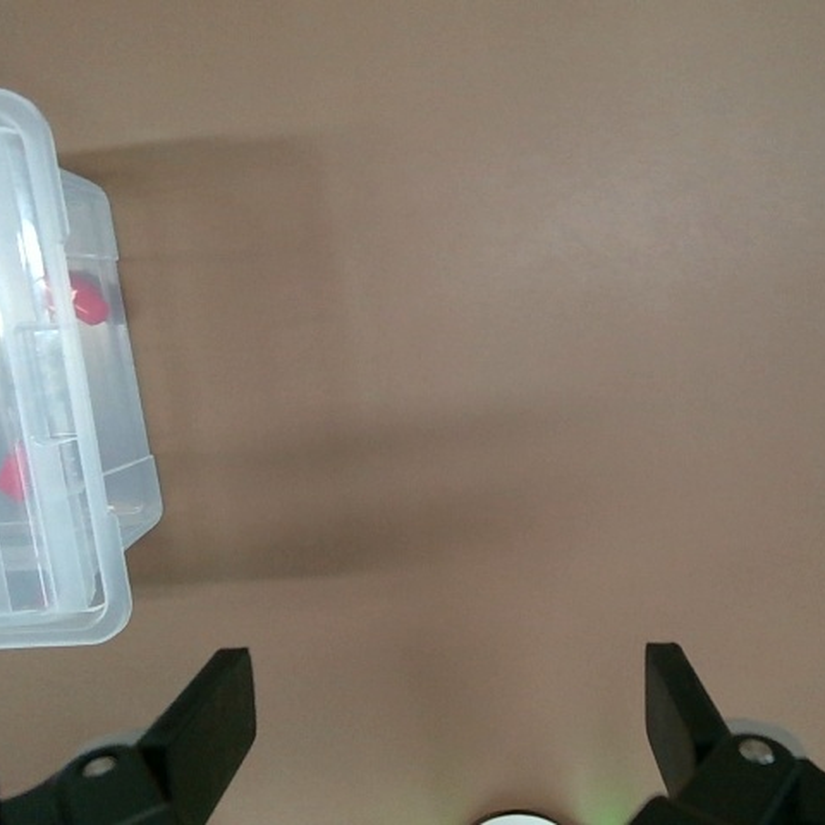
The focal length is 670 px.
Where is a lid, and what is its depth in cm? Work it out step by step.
Position in the image: (36, 459)
Edge pixels: (35, 109), (35, 645)
Apparent span = 645 − 109 = 536 px
Actual span ≈ 38.5 cm
Distance = focal length × actual span ÷ apparent span = 670 × 38.5 ÷ 536 = 48.1 cm
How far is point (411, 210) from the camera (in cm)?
60.6
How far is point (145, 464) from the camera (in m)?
0.65
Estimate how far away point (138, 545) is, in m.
0.68
